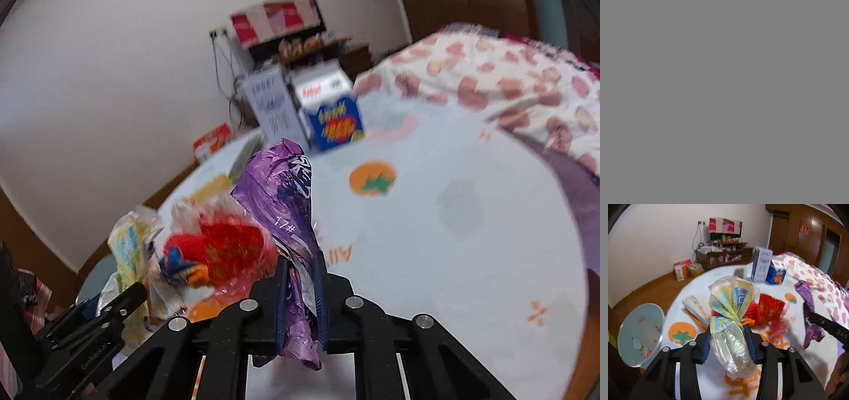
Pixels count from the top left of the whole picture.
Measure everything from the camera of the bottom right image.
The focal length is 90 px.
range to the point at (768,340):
17.2 centimetres
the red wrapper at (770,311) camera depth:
17.0 centimetres
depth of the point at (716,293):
12.1 centimetres
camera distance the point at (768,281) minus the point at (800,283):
19.9 centimetres
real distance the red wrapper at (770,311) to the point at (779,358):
11.9 centimetres
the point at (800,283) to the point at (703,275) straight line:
32.6 centimetres
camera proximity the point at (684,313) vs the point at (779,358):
the point at (779,358)
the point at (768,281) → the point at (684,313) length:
32.1 centimetres
